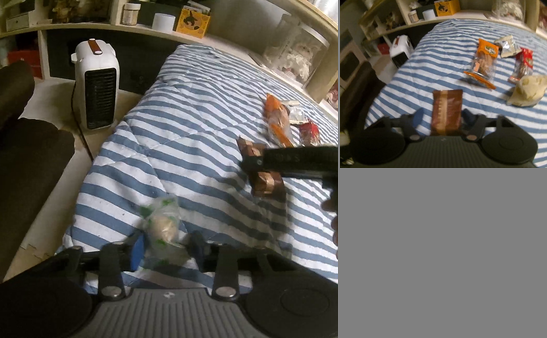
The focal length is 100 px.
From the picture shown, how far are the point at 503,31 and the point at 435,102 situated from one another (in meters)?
0.319

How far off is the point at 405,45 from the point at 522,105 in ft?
1.578

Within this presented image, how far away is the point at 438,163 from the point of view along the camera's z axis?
3.7cm

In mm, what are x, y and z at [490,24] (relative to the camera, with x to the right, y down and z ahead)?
(179, -242, 274)

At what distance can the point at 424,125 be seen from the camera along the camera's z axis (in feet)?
0.482

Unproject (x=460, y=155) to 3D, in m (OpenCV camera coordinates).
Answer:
(0.009, 0.036, 0.042)

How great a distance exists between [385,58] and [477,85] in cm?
95.5

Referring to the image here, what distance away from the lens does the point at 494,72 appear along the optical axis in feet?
0.516

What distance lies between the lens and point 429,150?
0.046 metres

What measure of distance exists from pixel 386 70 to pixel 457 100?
2.431ft

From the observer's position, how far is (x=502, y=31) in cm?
24.0

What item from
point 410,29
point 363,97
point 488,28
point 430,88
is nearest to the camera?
point 430,88

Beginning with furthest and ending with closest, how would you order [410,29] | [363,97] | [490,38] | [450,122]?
[410,29]
[363,97]
[490,38]
[450,122]

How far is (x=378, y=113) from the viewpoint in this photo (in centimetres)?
17.2

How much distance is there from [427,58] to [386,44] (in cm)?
78.3

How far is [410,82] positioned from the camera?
0.641 ft

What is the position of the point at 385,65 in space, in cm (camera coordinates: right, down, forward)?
(-52.8, -20.6, 74.1)

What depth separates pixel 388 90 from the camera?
200 millimetres

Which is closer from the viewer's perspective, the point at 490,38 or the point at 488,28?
the point at 490,38

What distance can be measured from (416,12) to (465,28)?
0.372 meters

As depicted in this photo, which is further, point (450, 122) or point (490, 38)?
point (490, 38)

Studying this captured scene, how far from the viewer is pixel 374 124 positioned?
64mm

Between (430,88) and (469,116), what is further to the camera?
(430,88)
